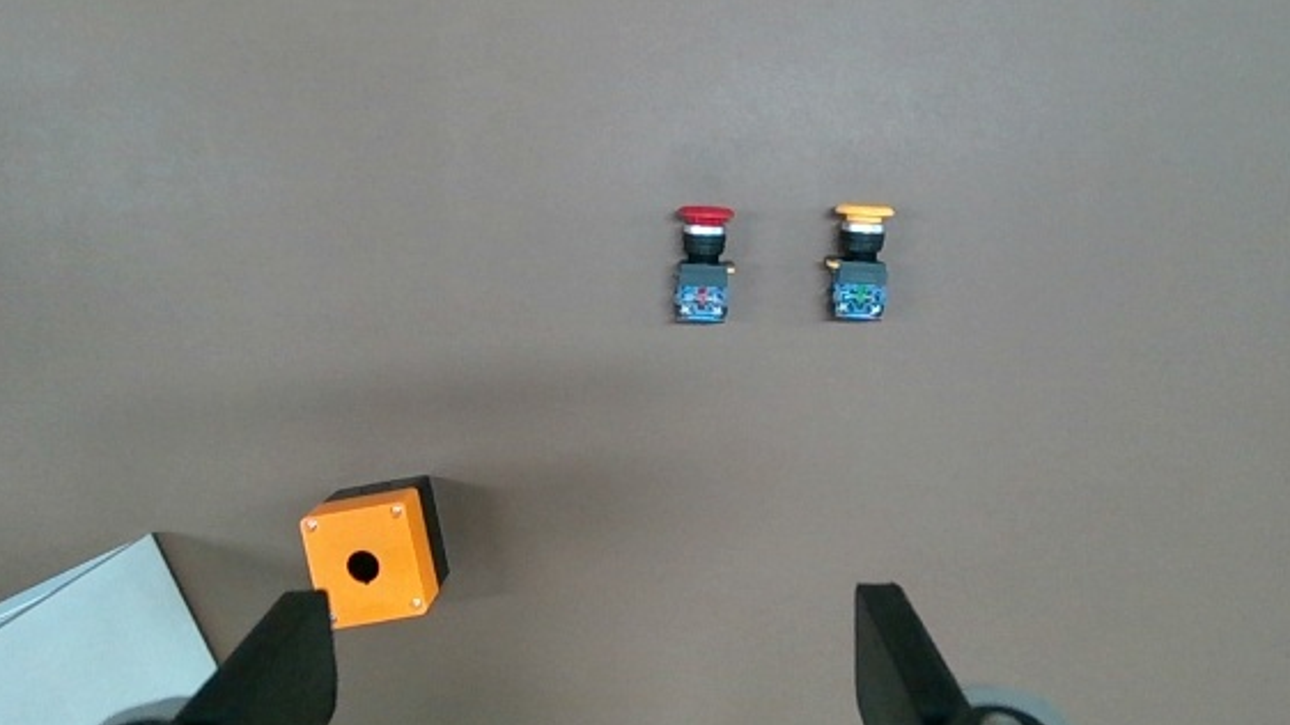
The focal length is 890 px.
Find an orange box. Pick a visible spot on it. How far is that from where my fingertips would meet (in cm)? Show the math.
Where the fingertips would meet: pixel (594, 602), depth ~ 16.4 cm
Orange box: pixel (375, 540), depth ~ 58.2 cm
Ahead = object depth - fingertip depth = 58.2 - 16.4 = 41.8 cm
Right of the fingertips ~ -17.2 cm
Down from the fingertips ~ 11.2 cm
Straight-line distance = sqrt(ahead**2 + right**2 + down**2) = sqrt(41.8**2 + (-17.2)**2 + 11.2**2) = 46.6 cm
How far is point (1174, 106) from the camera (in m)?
0.60
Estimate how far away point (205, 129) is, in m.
0.62
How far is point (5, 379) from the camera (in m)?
0.64
